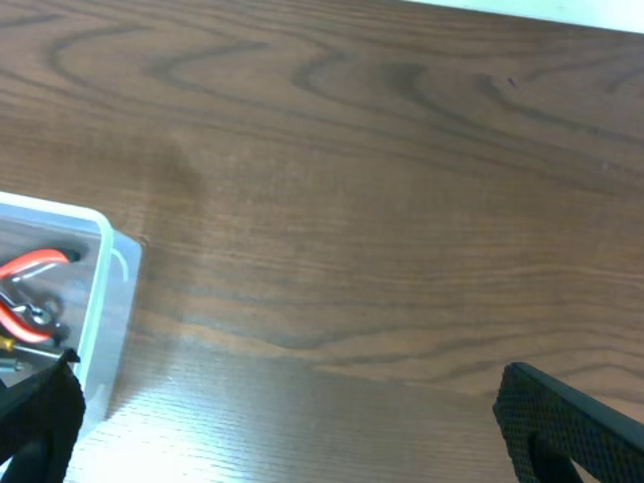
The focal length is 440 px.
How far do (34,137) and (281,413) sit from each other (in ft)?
1.114

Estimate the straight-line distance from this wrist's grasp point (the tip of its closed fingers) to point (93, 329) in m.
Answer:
0.232

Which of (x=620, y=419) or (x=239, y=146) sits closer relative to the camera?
(x=620, y=419)

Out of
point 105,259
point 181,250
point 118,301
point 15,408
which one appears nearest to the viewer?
point 15,408

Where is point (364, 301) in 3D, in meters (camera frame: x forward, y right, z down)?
(0.382, 0.036, 0.052)

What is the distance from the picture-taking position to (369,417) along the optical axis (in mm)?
369

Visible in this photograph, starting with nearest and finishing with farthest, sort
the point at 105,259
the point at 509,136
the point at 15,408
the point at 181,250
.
the point at 15,408 → the point at 105,259 → the point at 181,250 → the point at 509,136

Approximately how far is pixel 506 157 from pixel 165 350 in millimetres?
348

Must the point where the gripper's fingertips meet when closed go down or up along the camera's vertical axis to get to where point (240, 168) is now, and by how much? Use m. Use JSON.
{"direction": "up", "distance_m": 0.101}

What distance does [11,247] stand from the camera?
0.368m

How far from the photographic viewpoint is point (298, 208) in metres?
0.389

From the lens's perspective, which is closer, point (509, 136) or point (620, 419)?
point (620, 419)

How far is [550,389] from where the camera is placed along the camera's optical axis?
8.2 centimetres

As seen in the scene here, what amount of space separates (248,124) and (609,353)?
0.371 m

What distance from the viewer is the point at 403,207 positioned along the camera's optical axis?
395 millimetres

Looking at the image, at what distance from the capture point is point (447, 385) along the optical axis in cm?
37.6

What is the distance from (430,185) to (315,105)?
12.7 centimetres

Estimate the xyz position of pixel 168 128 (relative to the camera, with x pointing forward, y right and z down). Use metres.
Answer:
(0.393, -0.143, -0.105)

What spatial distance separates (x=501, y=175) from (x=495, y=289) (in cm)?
10.2

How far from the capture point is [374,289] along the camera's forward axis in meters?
0.384

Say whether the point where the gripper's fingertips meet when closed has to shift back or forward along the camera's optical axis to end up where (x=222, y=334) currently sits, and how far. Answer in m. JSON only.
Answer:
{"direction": "forward", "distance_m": 0.276}

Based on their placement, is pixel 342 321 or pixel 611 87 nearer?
pixel 342 321

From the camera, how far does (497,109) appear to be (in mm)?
412

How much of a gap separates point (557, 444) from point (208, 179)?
1.161ft

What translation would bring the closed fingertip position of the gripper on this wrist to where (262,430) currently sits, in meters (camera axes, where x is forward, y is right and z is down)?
(0.268, -0.042, 0.124)

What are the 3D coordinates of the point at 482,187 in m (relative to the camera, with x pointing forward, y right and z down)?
(0.401, 0.142, -0.049)

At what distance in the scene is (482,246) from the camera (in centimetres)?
39.4
